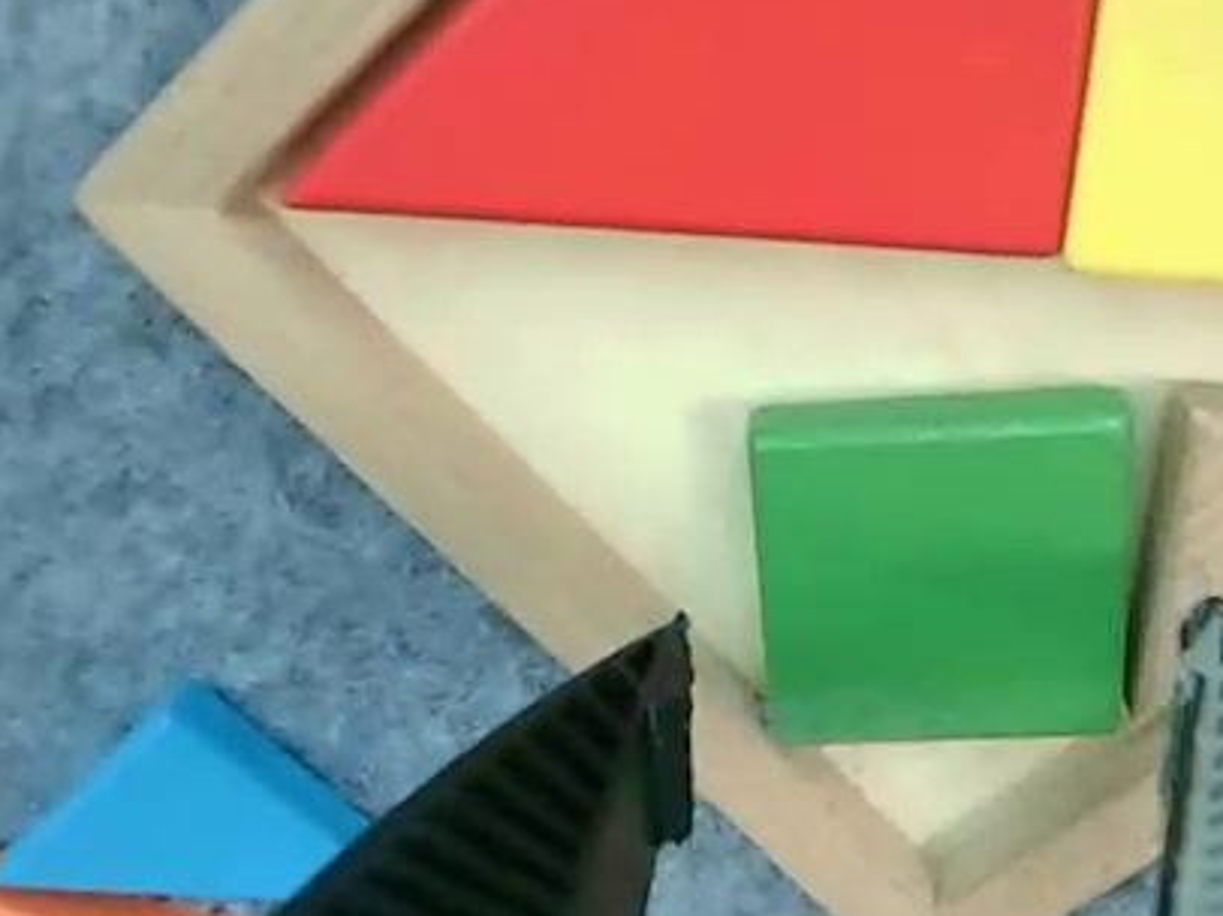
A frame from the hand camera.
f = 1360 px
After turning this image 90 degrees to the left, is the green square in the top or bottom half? Top.
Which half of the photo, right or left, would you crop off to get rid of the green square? Right.
